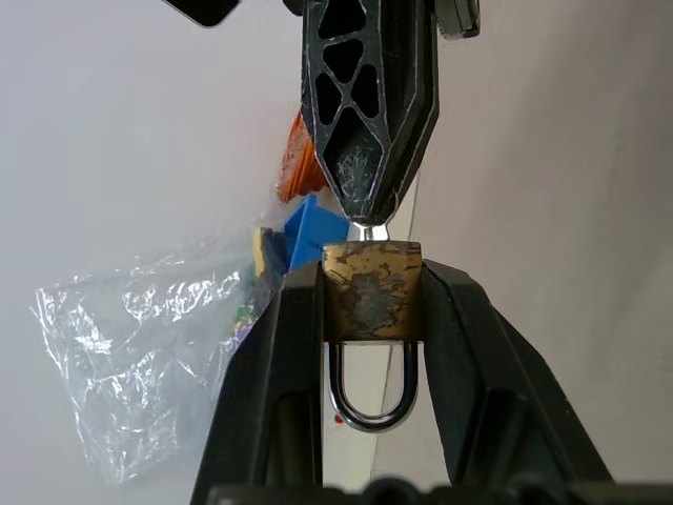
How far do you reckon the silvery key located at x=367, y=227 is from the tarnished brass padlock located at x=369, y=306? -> roughly 0.023m
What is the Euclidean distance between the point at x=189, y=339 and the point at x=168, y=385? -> roughly 0.059m
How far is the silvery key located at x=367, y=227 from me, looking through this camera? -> roughly 0.105m
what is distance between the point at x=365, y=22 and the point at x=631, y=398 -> roughly 0.143m
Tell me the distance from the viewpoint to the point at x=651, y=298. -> roughly 0.140m
